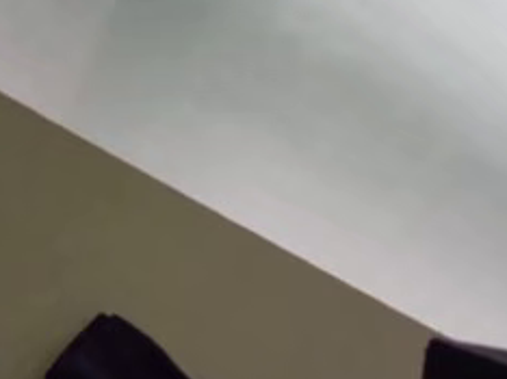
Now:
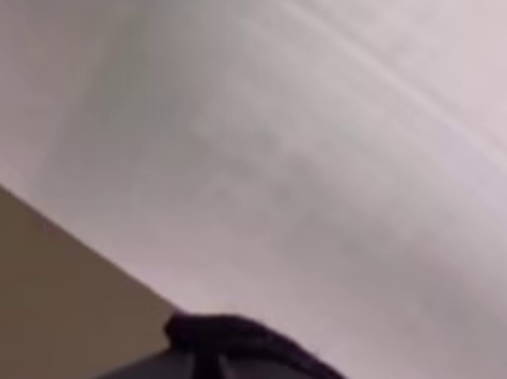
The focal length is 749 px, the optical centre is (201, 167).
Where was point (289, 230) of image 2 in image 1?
[349, 127]
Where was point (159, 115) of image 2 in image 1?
[199, 16]
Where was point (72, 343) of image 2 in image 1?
[126, 274]
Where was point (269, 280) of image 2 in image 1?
[332, 179]
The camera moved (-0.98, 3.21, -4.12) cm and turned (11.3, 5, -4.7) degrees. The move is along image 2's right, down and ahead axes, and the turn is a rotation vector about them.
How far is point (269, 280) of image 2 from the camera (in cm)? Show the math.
In image 1: (332, 179)
Lens distortion: small
Corrected for the turn = (332, 179) rotated by (-11.3, -5, 4.7) degrees = (260, 336)
Parallax in y = 336 - 280 = 56 px
Pixels from centre = 336 - 167 = 169 px
Depth = (focal length · move down - pixels from centre · move ahead) / parallax = (749 · 3.21 - 169 · (-4.12)) / 56 = (2404.29 - (-696.28)) / 56 = 3100.57 / 56 = 55.4 cm
